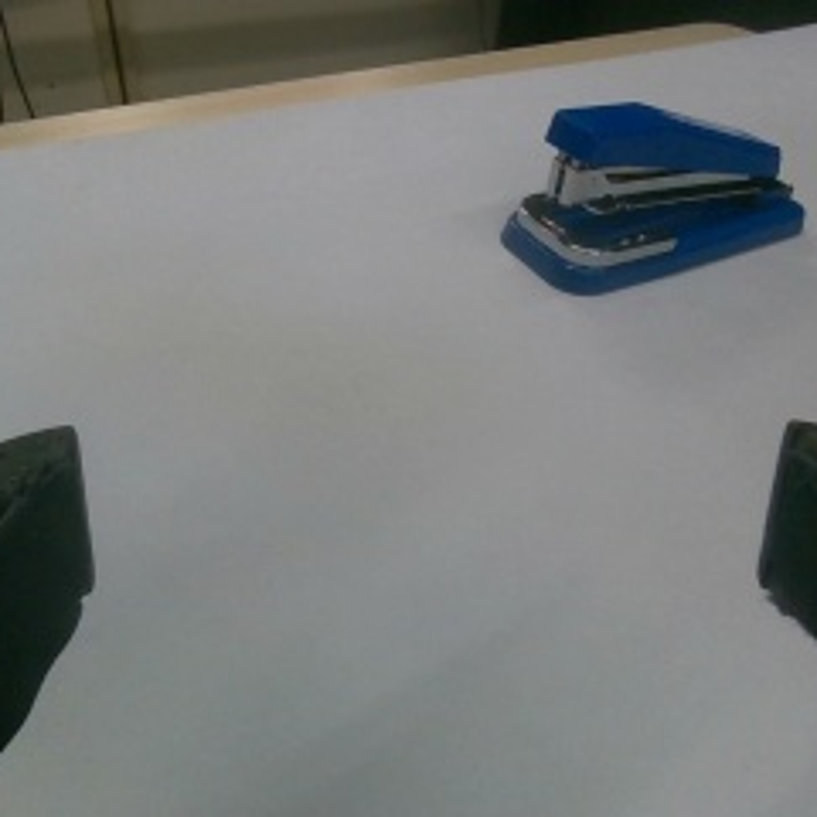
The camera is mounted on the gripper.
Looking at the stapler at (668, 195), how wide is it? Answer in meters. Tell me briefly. Side to side, the width of the stapler at (668, 195) is about 0.065m.
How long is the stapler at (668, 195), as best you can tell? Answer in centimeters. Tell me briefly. Along its longest axis, the stapler at (668, 195) measures 11.7cm.
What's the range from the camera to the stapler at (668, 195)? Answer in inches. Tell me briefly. The z-distance from the camera to the stapler at (668, 195) is 11.7in.
